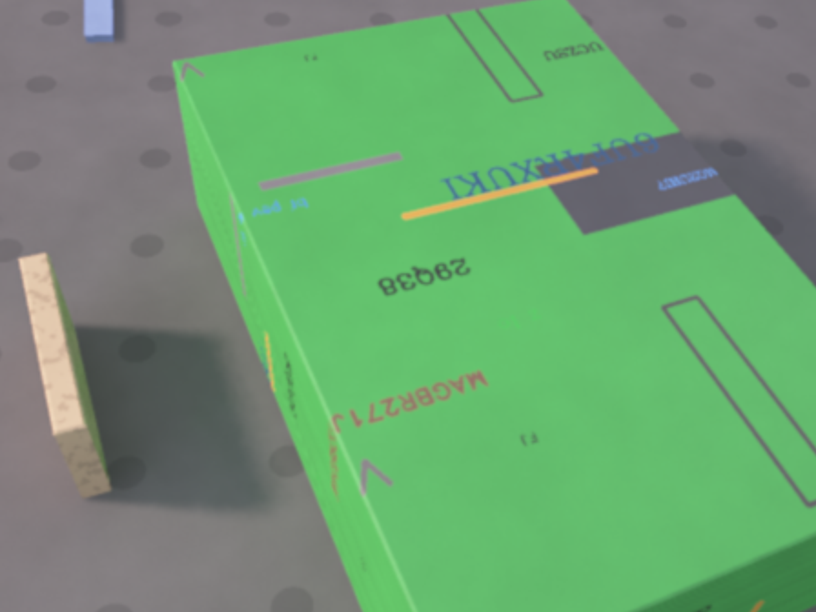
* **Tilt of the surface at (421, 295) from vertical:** 90°
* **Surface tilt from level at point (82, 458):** 90°
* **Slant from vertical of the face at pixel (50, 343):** 90°
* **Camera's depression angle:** 48°
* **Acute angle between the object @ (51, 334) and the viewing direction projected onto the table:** 23°
